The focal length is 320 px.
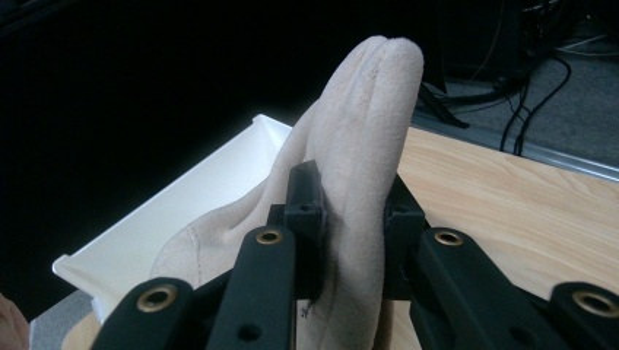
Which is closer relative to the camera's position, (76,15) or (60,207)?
(76,15)

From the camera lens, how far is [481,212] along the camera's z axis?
0.365 meters

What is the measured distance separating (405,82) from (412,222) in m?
0.035

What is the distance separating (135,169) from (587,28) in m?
2.109

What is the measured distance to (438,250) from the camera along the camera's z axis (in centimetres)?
6.7

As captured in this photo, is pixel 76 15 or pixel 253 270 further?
pixel 76 15

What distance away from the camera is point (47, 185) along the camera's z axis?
0.637m

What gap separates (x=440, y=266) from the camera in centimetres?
6.3

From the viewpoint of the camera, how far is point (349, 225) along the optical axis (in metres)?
0.082

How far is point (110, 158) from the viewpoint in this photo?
708mm

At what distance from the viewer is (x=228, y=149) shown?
40.3 cm

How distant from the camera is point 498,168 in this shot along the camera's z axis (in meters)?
0.402

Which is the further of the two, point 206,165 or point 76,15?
point 76,15

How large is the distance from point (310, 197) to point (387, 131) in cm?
2.6

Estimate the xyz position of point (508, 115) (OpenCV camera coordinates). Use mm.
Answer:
(853, -251, 1346)

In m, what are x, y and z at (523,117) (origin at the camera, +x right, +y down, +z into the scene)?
(0.900, -0.241, 1.323)

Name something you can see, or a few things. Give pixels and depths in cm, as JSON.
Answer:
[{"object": "open white rectangular box", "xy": [159, 219], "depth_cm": 37.8}]
